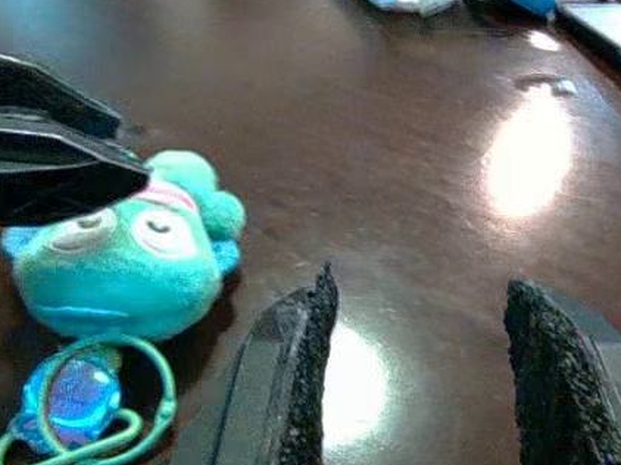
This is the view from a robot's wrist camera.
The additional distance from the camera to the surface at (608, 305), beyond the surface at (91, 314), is 4.0 cm.
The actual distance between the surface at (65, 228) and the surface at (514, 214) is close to 18.7 cm.
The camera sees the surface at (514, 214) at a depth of 27.0 cm.
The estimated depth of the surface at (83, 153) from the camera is 15.3 cm.
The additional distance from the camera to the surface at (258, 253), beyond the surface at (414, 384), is 4.4 cm.
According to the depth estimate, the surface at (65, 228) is 18.9 cm from the camera.
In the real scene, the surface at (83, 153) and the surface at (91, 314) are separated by 5.6 cm, point to point.
